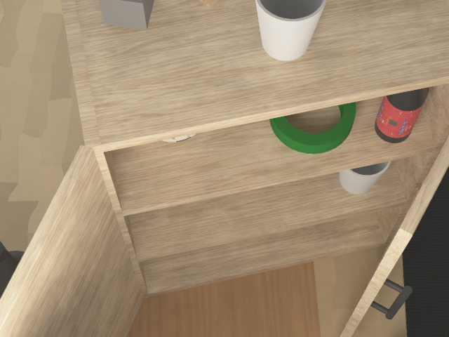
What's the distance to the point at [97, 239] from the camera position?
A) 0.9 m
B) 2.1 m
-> A
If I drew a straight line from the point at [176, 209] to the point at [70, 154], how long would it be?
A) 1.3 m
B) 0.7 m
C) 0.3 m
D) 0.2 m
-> C
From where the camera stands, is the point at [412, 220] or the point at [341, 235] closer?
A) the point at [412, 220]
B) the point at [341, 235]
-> A
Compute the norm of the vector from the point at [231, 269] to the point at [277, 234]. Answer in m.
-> 0.1 m
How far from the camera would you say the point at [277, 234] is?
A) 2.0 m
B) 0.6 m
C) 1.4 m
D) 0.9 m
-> C
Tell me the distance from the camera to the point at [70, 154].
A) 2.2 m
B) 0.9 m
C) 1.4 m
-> C
